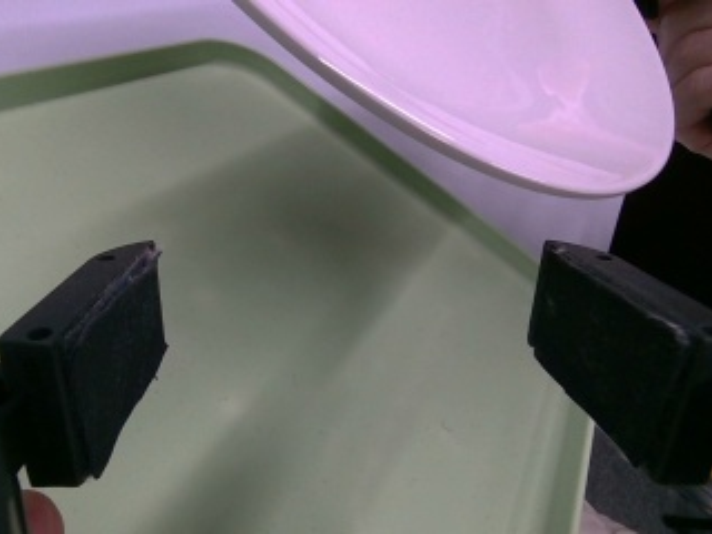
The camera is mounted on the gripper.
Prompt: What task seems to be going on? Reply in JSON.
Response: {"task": "moving a plate over a tray"}

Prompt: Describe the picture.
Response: A shiny pinkish-white plate is held above an empty pale green tray, with two black gripper jaws at the sides.

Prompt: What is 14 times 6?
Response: 14 times 6 is 84.

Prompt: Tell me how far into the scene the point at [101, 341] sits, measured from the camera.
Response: 72 mm.

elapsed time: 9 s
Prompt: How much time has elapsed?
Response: 9 seconds

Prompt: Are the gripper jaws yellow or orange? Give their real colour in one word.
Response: Black

